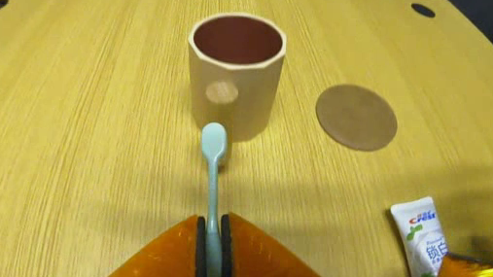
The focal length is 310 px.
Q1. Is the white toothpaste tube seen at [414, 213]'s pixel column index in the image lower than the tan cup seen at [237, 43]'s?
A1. no

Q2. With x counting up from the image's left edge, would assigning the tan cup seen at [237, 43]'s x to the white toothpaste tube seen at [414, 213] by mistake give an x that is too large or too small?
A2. too small

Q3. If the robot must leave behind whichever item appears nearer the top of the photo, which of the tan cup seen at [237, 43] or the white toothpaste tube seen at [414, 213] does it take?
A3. the white toothpaste tube

